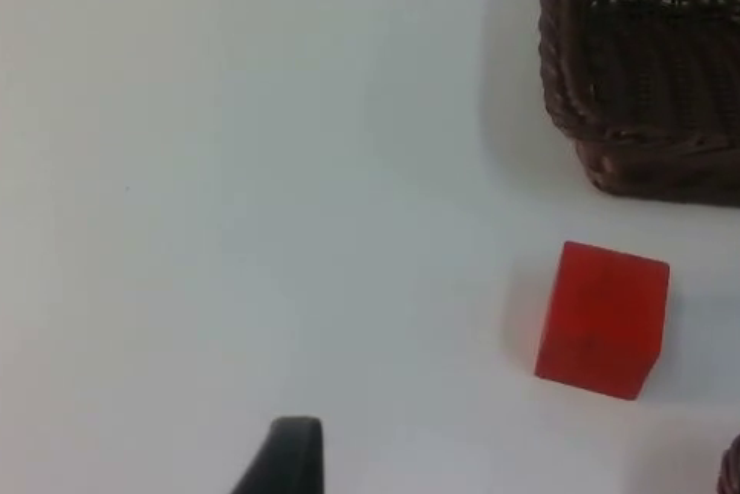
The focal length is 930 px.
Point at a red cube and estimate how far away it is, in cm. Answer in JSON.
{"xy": [601, 321], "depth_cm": 41.7}
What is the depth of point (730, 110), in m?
0.534
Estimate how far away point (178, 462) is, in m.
0.429
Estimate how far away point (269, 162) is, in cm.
53.7
